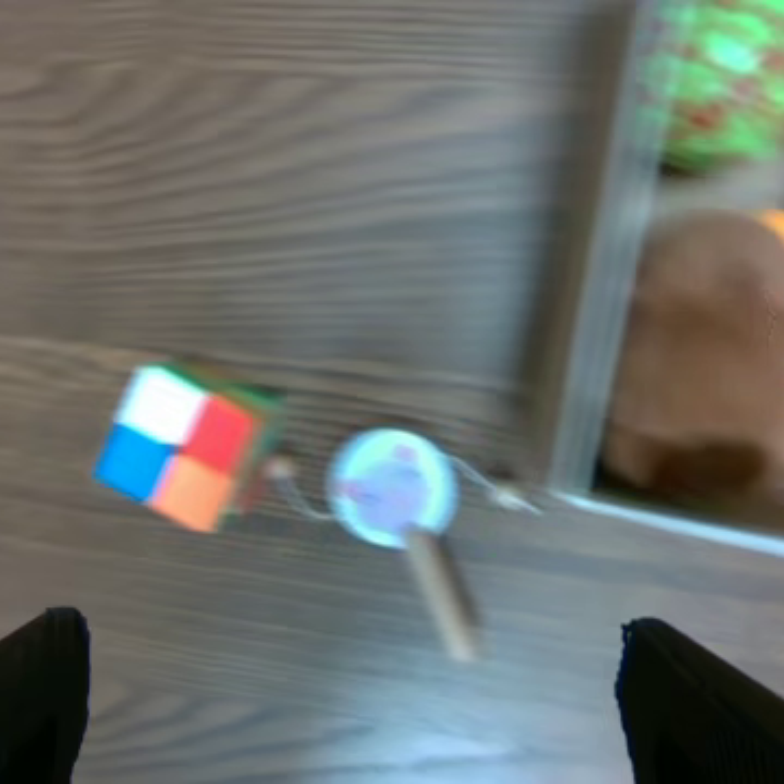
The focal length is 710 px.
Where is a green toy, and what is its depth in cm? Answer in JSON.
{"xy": [745, 53], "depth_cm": 21.9}
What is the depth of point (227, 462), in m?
0.268
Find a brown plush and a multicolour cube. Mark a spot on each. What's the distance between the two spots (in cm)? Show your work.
Brown plush: at (721, 434), depth ≈ 18.9 cm
Multicolour cube: at (194, 432), depth ≈ 26.8 cm
Gap across the image ≈ 15.9 cm
Depth gap = 26.8 − 18.9 = 7.9 cm
Straight-line distance = √(gap across the image² + depth gap²) = √(15.9² + 7.9²) = 17.8 cm
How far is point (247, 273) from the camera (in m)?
0.312
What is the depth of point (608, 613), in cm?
30.4
